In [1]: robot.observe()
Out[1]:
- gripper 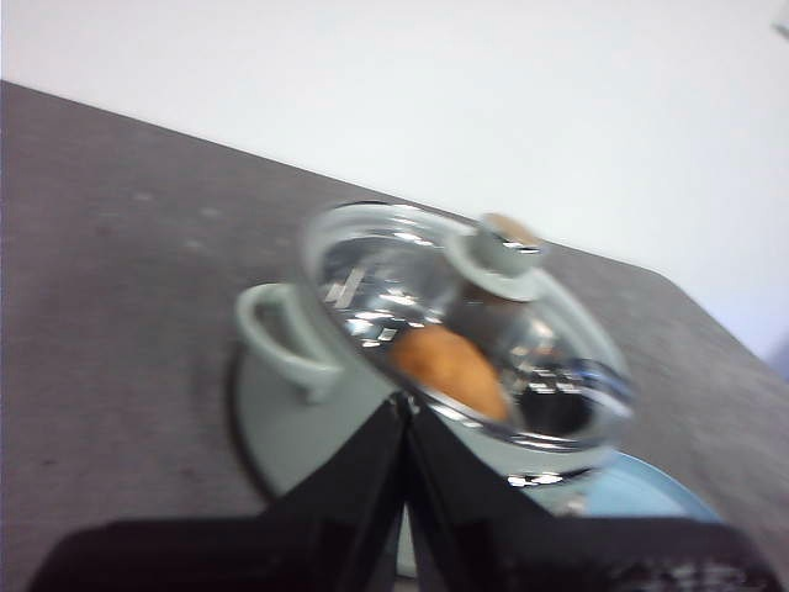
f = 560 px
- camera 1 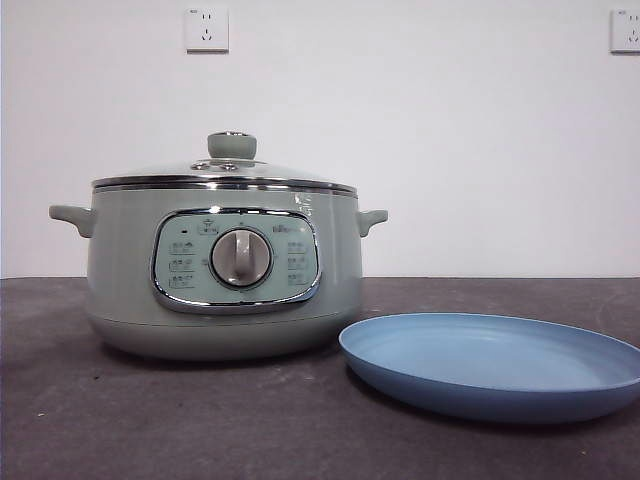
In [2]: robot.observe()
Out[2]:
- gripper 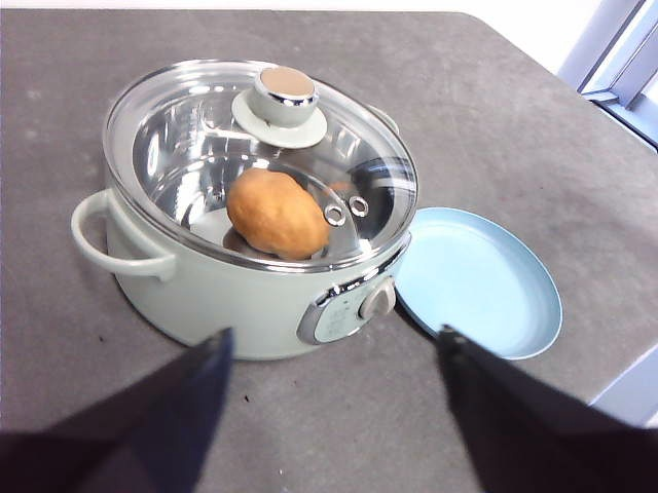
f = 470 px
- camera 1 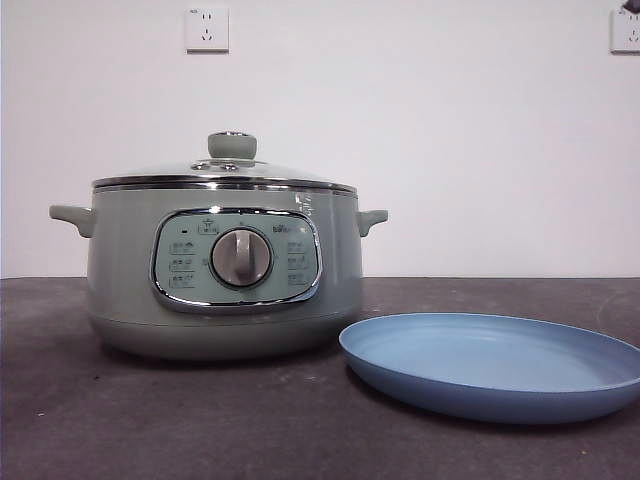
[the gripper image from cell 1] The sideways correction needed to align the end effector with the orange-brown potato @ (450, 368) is 3.0 cm right.
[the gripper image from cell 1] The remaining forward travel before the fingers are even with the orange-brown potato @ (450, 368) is 20.5 cm.
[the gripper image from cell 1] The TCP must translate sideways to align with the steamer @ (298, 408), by 5.6 cm left.
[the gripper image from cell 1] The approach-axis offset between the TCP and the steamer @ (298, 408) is 14.1 cm.
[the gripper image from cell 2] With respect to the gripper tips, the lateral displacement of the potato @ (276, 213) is 4.8 cm left.
